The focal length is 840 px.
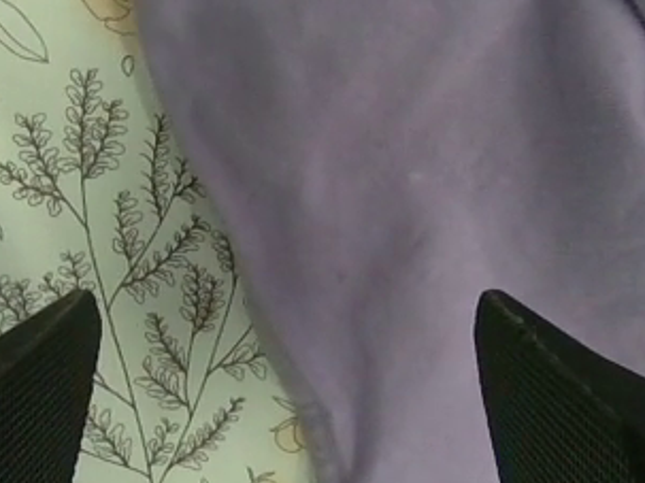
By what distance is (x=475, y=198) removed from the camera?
17.4 cm

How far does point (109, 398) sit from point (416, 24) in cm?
12.1

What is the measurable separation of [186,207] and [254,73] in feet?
0.138

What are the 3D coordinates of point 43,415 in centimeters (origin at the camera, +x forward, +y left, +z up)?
(11.7, 3.9, -2.4)

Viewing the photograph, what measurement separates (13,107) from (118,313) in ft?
0.181

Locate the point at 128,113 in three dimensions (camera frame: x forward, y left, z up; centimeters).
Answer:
(19.0, 4.5, 2.9)

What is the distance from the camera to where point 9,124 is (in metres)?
0.189

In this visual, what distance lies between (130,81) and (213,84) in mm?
25

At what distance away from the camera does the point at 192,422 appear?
215 millimetres

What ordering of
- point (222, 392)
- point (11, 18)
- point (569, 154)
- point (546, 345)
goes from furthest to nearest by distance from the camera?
point (222, 392) > point (11, 18) > point (569, 154) > point (546, 345)

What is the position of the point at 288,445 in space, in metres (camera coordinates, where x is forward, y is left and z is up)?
(0.219, 0.009, -0.053)

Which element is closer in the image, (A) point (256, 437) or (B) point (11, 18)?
(B) point (11, 18)

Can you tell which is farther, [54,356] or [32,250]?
[32,250]

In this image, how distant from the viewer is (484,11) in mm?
150

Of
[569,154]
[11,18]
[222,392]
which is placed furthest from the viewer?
[222,392]

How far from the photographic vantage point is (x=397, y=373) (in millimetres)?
203

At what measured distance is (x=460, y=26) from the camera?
0.153 m

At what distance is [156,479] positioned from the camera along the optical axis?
219mm

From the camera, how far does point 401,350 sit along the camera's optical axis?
0.199 metres

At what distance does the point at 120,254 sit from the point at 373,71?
0.078m

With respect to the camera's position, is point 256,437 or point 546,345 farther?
point 256,437

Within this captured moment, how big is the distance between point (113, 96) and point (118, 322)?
2.19 inches

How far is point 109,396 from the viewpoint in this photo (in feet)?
0.693
